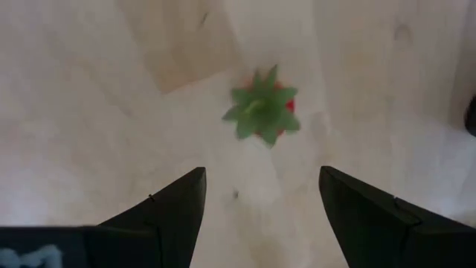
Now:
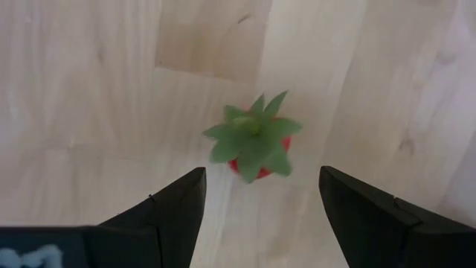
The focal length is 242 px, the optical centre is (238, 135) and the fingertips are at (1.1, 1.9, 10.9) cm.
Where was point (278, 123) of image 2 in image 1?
[279, 93]
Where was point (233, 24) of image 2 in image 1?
[199, 26]
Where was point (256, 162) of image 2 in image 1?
[271, 127]
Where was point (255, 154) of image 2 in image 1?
[268, 122]
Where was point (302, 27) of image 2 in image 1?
out of view
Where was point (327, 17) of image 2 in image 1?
out of view
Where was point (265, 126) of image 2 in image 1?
[270, 98]
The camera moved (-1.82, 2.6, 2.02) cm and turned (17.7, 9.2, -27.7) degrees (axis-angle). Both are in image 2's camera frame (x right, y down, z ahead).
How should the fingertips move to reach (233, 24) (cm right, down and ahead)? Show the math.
In image 1: (199, 26)
Lens distortion: small
Corrected for the turn = (199, 26) rotated by (-17.7, -9.2, 27.7) degrees = (200, 89)
Shift in y = 89 - 24 = 65 px
Pixels from centre = 89 - 135 = -46 px
Depth = (focal length * move down - pixels from centre * move ahead) / shift = (242 * 2.6 - (-46) * 2.02) / 65 = (629.2 - (-92.92)) / 65 = 722.12 / 65 = 11.1 cm
Right of the camera = (x - centre x) * depth / focal length = (233 - 238) * 11.1 / 242 = -0.2 cm
Down from the camera = (y - centre y) * depth / focal length = (24 - 135) * 11.1 / 242 = -5.1 cm
Offset = (right, down, depth) - fingertips = (-0.2, -5.1, 11.1) - (1.1, 1.9, 10.9) = (-1.3, -7.0, 0.2) cm
Between the fingers? no
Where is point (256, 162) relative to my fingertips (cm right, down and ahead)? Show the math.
In image 1: (271, 127)
Lens distortion: small
Corrected for the turn = (271, 127) rotated by (-17.7, -9.2, 27.7) degrees = (215, 208)
Shift in y = 208 - 162 = 46 px
Pixels from centre = 208 - 135 = 73 px
Depth = (focal length * move down - pixels from centre * move ahead) / shift = (242 * 2.6 - 73 * 2.02) / 46 = (629.2 - 147.46) / 46 = 481.74 / 46 = 10.5 cm
Right of the camera = (x - centre x) * depth / focal length = (256 - 238) * 10.5 / 242 = 0.8 cm
Down from the camera = (y - centre y) * depth / focal length = (162 - 135) * 10.5 / 242 = 1.2 cm
Offset = (right, down, depth) - fingertips = (0.8, 1.2, 10.5) - (1.1, 1.9, 10.9) = (-0.3, -0.7, -0.4) cm
Between the fingers? yes
